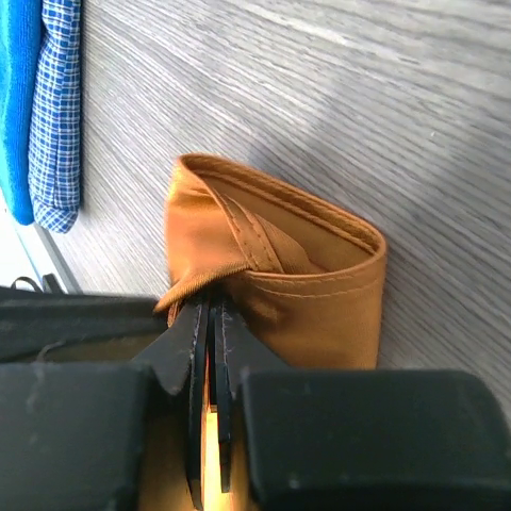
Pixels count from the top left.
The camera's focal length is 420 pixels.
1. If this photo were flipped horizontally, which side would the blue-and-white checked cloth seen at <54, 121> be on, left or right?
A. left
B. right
B
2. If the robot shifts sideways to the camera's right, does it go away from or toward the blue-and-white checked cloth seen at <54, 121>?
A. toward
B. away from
B
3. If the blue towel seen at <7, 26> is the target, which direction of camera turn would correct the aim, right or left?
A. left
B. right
A
